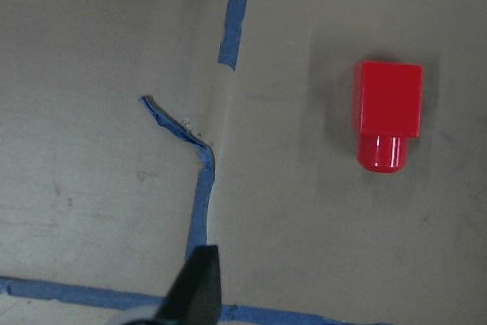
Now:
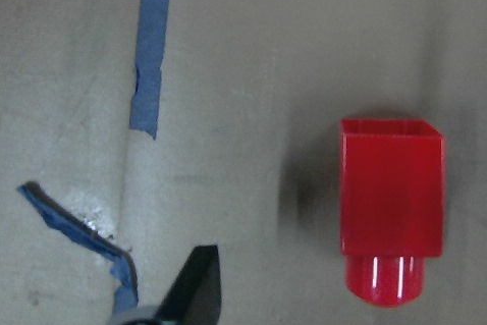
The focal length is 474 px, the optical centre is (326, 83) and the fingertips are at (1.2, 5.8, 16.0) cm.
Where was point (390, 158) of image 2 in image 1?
[390, 75]
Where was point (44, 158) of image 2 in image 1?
[159, 80]
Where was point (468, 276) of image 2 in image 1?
[432, 168]
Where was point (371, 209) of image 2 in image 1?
[378, 105]
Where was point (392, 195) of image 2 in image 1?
[390, 97]
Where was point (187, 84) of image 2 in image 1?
[258, 35]
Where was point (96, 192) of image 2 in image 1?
[192, 104]
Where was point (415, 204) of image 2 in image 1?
[403, 103]
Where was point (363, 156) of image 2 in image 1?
[374, 74]
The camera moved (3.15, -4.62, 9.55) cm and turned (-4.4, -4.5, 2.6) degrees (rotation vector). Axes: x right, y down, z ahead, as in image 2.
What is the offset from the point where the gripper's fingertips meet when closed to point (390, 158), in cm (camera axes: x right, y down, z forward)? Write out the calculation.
Match in image 1: (390, 75)
Lens distortion: small
With the camera's turn undone = (390, 75) rotated by (4.4, 4.5, -2.6) degrees = (428, 34)
Shift in y = 34 - 158 = -124 px
Pixels from centre = 34 - 83 = -49 px
Depth = (focal length · move down - pixels from centre · move ahead) / shift = (474 · (-4.62) - (-49) · 9.55) / (-124) = (-2189.88 - (-467.95)) / (-124) = -1721.93 / (-124) = 13.9 cm
Right of the camera = (x - centre x) · depth / focal length = (390 - 326) · 13.9 / 474 = 1.9 cm
Down from the camera = (y - centre y) · depth / focal length = (158 - 83) · 13.9 / 474 = 2.2 cm
Offset = (right, down, depth) - fingertips = (1.9, 2.2, 13.9) - (1.2, 5.8, 16.0) = (0.7, -3.6, -2.1) cm
Between the fingers? no
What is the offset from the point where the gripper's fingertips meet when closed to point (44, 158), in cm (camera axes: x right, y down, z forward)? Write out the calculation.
Match in image 1: (159, 80)
Lens distortion: small
With the camera's turn undone = (159, 80) rotated by (4.4, 4.5, -2.6) degrees = (199, 51)
Shift in x = 199 - 44 = 155 px
Pixels from centre = 199 - 326 = -127 px
Depth = (focal length · move right - pixels from centre · move ahead) / shift = (474 · 3.15 - (-127) · 9.55) / 155 = (1493.1 - (-1212.85)) / 155 = 2705.95 / 155 = 17.5 cm
Right of the camera = (x - centre x) · depth / focal length = (44 - 326) · 17.5 / 474 = -10.4 cm
Down from the camera = (y - centre y) · depth / focal length = (158 - 83) · 17.5 / 474 = 2.8 cm
Offset = (right, down, depth) - fingertips = (-10.4, 2.8, 17.5) - (1.2, 5.8, 16.0) = (-11.6, -3.0, 1.5) cm
Between the fingers? no
